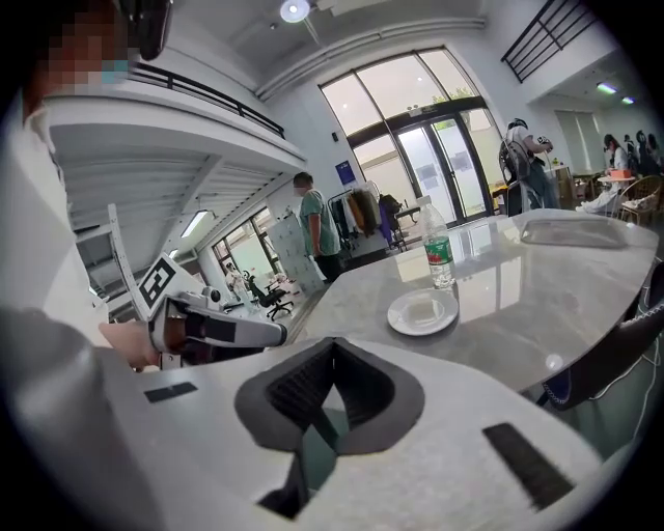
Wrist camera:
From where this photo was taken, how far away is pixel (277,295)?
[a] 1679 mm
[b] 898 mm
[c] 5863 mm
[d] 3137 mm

d

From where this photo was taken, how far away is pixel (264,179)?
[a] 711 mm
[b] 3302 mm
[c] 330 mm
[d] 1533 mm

b

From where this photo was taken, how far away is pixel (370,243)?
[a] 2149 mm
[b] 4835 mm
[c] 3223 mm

c

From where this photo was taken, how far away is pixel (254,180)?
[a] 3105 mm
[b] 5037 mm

a

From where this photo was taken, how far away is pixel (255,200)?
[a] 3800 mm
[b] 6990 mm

a

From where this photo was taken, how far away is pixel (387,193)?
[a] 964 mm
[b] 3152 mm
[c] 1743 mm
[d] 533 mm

b

